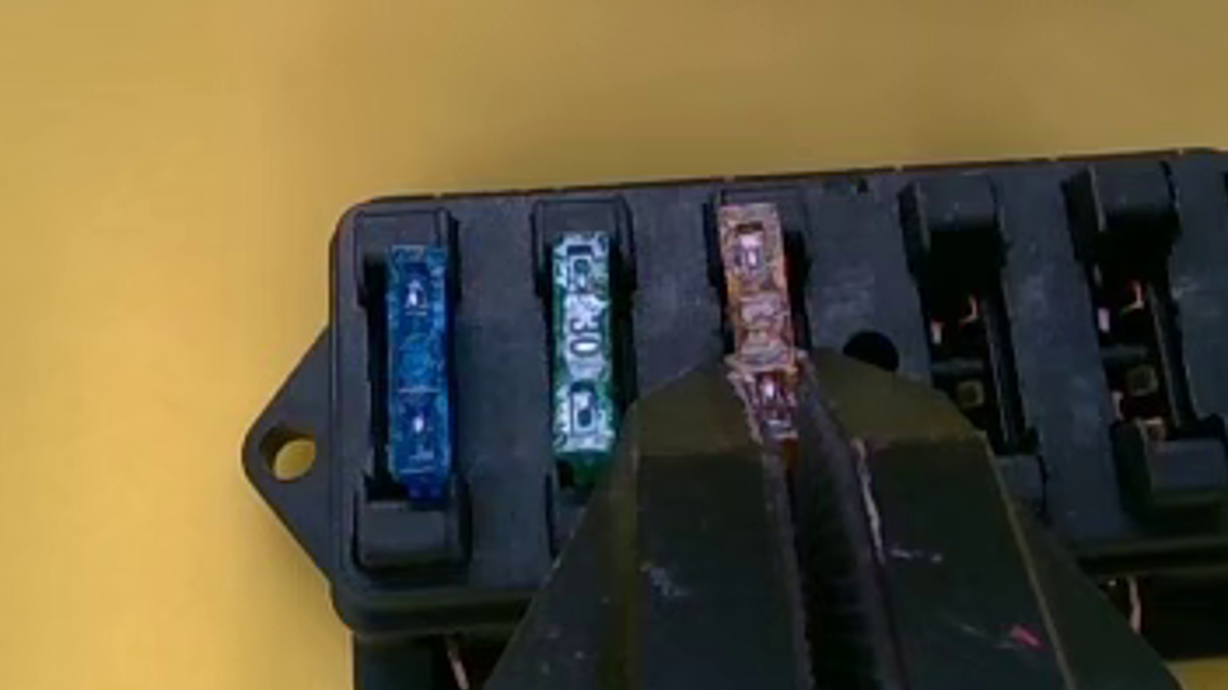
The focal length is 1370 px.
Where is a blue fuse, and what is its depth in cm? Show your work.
Pixel: (414, 267)
Endpoints: (418, 246), (418, 499)
Size in the image = 499 - 246 = 253 px
Actual size ≈ 2.2 cm
Distance from the camera = focal length * actual size / size in the image = 1370 * 2.2 / 253 = 11.9 cm
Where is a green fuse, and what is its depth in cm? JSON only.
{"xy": [586, 411], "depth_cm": 11.3}
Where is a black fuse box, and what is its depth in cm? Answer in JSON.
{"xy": [1145, 323], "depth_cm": 11.9}
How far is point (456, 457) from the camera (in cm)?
11.3
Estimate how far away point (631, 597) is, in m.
0.069
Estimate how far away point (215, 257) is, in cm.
14.5
